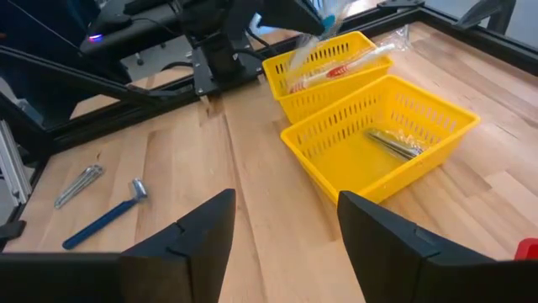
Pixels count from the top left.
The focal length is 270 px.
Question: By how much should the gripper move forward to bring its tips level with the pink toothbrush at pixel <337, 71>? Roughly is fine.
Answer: 28 cm.

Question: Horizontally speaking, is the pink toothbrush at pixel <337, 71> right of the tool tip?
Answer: Yep.

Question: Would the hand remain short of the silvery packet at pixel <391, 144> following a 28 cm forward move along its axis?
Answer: Nope.

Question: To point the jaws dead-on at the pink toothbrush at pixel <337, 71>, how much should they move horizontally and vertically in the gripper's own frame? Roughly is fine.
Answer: 8 cm to the right, 3 cm up.

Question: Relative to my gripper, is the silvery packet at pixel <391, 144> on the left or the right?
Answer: Right.

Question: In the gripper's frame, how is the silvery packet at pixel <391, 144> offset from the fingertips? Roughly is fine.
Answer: 13 cm to the right, 4 cm down, 19 cm forward.

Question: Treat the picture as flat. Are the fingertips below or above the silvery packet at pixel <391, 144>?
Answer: Below.

